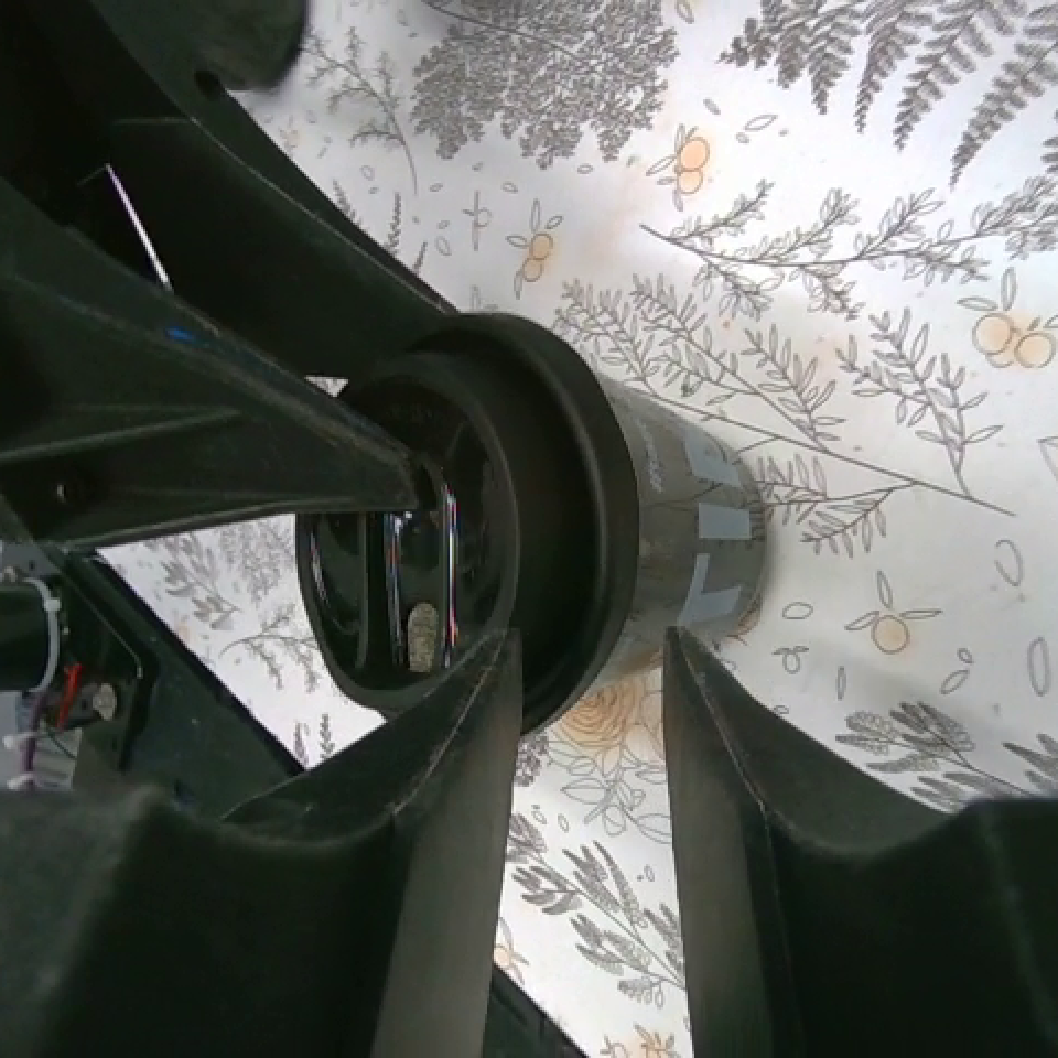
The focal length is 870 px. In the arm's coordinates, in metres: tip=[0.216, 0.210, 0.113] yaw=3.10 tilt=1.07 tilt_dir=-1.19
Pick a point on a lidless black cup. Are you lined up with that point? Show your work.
Lidless black cup: pixel (589, 523)
Spot straight below the gripper: (614, 647)
Gap right in the image ≈ -0.003 m
Gap up in the image ≈ 0.022 m
Image right, in the arm's axes = (cos(yaw), sin(yaw)) = (cos(3.10), sin(3.10)) = (-0.999, 0.042)
Image up, in the arm's axes = (-sin(yaw), cos(yaw)) = (-0.042, -0.999)
Move = gap right × image right + gap up × image up = -0.003 × (-0.999, 0.042) + 0.022 × (-0.042, -0.999) = (0.002, -0.022) m
Target = tip + move = (0.216, 0.210) + (0.002, -0.022) = (0.218, 0.188) m
Length of the move = √(0.002² + (-0.022)²) = 0.022 m
Lined up (within 0.02 m)? 0.022 ≥ 0.02, so no
